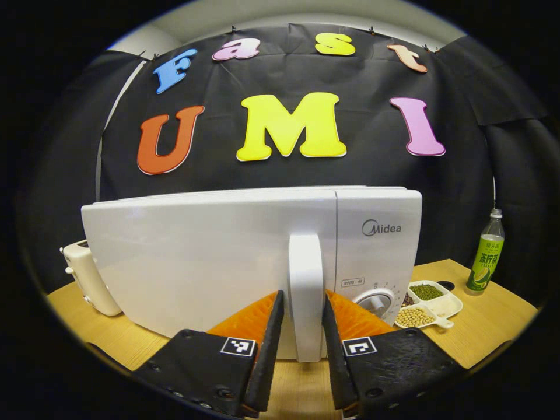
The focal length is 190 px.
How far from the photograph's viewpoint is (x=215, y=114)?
542mm

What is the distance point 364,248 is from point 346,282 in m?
0.033

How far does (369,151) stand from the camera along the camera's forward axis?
0.480m

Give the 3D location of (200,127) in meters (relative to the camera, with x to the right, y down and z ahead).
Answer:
(-0.284, -0.320, 0.545)

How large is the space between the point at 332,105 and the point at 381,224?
561 millimetres

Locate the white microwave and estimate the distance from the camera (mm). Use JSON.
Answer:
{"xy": [212, 257], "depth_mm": 127}

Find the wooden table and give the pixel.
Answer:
(492, 321)

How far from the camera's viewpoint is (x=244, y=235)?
0.123 meters

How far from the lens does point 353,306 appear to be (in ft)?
0.327

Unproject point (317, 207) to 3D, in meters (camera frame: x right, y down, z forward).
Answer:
(0.023, -0.001, 0.116)

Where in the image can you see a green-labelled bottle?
[483, 257]

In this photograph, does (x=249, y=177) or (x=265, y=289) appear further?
(x=249, y=177)

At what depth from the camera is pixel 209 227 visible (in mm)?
124

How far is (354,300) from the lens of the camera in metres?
0.122

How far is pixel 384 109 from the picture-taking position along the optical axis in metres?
0.466

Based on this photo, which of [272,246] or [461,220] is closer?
[272,246]

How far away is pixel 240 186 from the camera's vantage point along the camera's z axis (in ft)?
1.789

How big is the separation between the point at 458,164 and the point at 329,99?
1.780 feet

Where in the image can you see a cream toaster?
[84,280]

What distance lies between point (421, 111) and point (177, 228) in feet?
2.538
